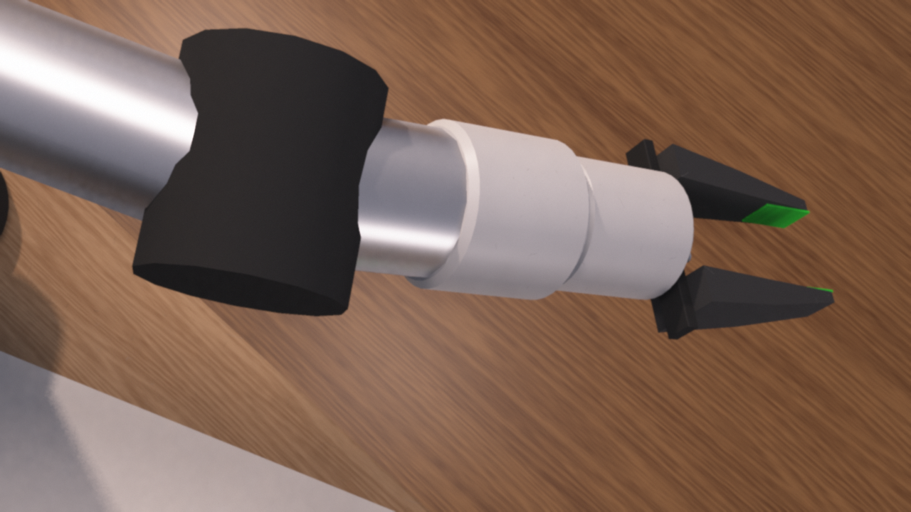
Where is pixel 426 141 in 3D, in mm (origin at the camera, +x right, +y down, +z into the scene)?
(-11, -43, 468)

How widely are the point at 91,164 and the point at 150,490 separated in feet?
1.475

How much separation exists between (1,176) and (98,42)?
472 millimetres

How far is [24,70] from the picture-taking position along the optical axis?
1.379ft

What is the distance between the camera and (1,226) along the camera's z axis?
85.4 centimetres

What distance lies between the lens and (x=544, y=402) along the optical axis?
1.593 m

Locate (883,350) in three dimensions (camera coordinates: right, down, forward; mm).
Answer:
(557, 124, 1614)

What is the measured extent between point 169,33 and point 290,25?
0.165m

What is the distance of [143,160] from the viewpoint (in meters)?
0.425

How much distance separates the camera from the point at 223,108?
42.2 cm

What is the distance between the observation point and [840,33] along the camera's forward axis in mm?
1706

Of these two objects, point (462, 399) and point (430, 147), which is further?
point (462, 399)

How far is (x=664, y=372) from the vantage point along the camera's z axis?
5.261ft

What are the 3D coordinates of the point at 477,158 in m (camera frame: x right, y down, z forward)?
(0.008, -0.037, 0.471)

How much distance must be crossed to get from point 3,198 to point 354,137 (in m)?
0.498

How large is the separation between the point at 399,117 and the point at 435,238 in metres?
1.220

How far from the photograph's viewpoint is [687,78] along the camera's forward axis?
5.541ft

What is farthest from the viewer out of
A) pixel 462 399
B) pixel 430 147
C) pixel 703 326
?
pixel 462 399

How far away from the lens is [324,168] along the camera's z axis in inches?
16.80

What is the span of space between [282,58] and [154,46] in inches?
52.25

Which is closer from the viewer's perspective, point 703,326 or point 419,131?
point 419,131

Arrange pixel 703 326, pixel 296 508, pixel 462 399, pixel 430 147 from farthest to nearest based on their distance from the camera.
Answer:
pixel 462 399, pixel 296 508, pixel 703 326, pixel 430 147
